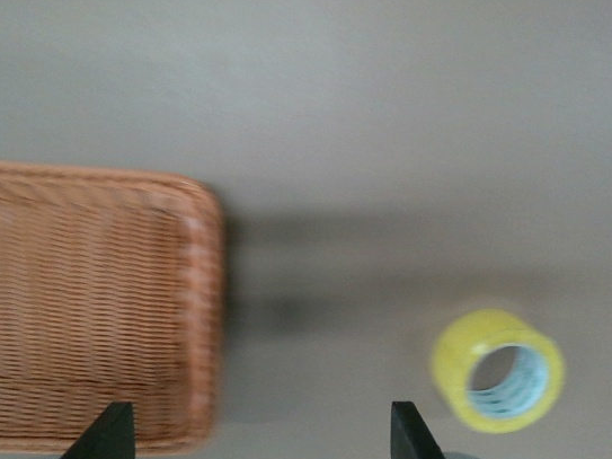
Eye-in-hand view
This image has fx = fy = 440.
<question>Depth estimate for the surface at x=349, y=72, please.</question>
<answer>Depth: 377mm.</answer>
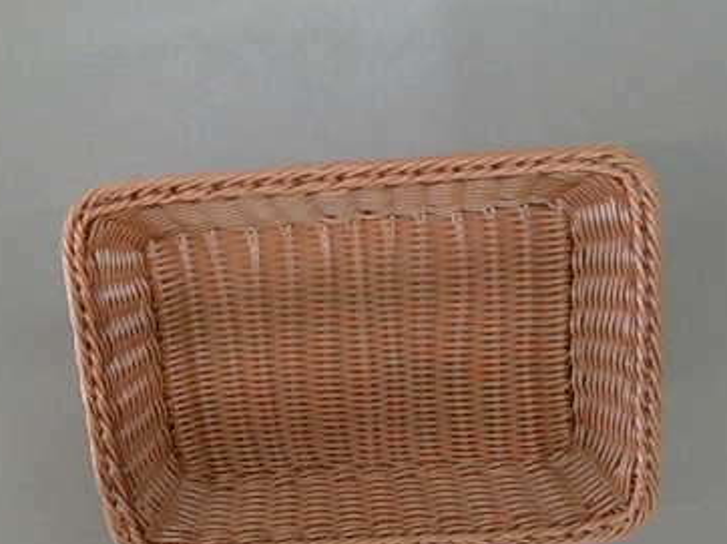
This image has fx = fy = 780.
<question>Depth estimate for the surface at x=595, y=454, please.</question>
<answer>Depth: 503mm.</answer>
